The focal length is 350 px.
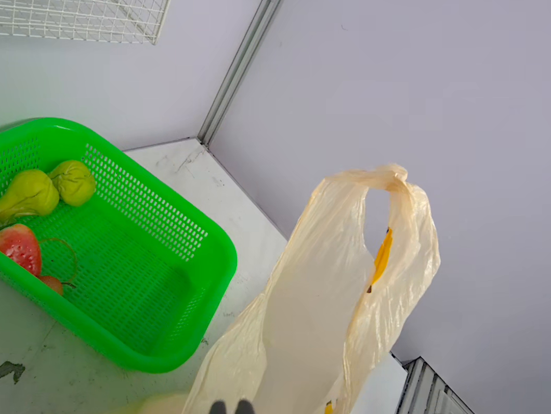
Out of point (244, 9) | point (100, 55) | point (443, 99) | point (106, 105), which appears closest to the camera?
point (100, 55)

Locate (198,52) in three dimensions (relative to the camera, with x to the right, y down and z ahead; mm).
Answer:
(-162, -294, 719)

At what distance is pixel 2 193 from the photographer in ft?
1.551

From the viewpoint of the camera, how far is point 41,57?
1.534 feet

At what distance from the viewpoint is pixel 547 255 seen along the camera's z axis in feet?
2.183

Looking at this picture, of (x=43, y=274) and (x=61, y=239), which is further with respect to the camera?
(x=61, y=239)

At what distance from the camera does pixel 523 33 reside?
0.608 m

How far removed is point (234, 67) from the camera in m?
0.840

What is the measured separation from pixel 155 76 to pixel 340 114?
383 mm

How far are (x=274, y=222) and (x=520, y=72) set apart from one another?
54.0 centimetres

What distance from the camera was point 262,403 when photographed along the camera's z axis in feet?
0.567

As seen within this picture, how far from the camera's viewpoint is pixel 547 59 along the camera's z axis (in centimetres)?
60.3

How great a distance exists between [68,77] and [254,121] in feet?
1.437

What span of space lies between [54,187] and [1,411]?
29.3 centimetres

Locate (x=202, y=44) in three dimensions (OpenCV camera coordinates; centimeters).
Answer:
(-15.2, -30.6, 71.3)

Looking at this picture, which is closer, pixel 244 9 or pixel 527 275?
pixel 527 275

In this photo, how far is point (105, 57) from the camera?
1.811 feet

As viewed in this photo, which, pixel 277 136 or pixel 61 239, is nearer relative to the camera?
pixel 61 239

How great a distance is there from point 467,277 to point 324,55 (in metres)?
0.503

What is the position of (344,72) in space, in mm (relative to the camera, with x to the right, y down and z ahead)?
(134, -253, 745)

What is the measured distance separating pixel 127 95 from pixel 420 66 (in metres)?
0.541

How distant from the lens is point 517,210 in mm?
669

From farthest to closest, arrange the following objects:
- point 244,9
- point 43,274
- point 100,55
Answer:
point 244,9, point 100,55, point 43,274
